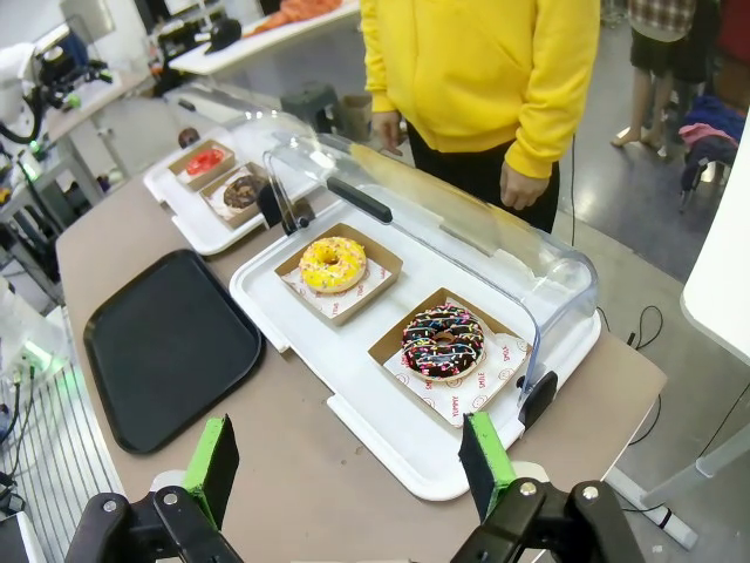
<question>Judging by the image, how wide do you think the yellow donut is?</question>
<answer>Around 91 mm</answer>
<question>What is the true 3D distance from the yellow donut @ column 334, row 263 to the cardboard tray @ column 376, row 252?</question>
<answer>Around 61 mm</answer>
